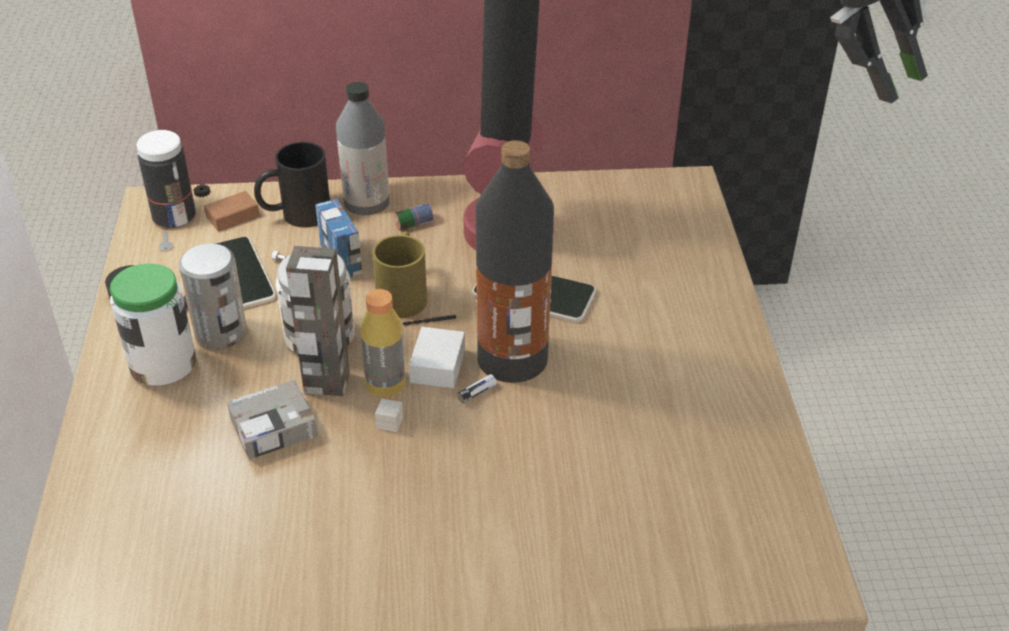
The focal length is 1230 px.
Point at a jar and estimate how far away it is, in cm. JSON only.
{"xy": [165, 179], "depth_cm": 165.6}
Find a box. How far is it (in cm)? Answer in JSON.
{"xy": [437, 357], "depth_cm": 147.8}
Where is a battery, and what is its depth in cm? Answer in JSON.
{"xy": [476, 389], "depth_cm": 146.5}
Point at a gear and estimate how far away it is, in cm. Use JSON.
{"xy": [202, 190], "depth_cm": 177.1}
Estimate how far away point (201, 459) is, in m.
1.396
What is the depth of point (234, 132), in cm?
208.1
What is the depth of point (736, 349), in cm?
153.9
